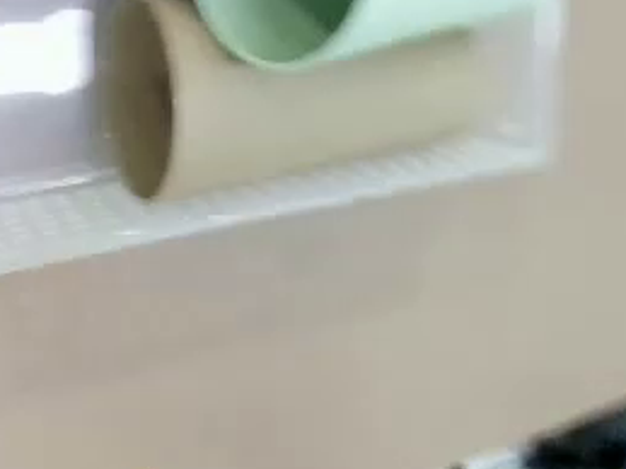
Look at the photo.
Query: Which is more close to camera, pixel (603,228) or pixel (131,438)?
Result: pixel (131,438)
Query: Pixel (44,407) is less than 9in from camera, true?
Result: No.
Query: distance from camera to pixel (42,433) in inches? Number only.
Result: 15.9
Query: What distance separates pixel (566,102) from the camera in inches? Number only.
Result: 20.0
